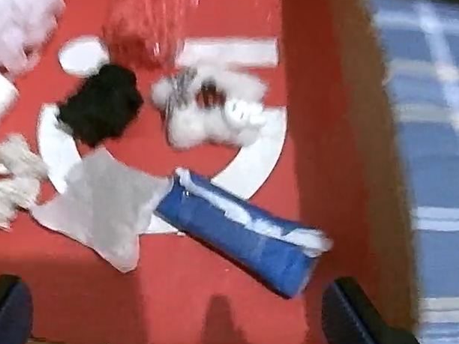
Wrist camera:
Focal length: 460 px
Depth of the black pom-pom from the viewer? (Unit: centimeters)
23.4 cm, roughly.
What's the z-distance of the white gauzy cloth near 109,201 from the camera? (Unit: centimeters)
The white gauzy cloth near 109,201 sits about 22.5 cm away.
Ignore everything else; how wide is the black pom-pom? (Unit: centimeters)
Just about 4.5 cm.
